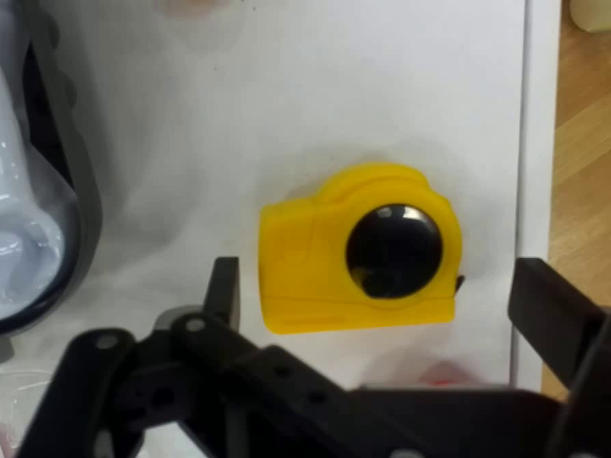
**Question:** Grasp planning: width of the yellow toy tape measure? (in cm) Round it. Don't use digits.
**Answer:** Six centimetres

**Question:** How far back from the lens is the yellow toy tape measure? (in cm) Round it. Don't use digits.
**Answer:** Fifteen centimetres

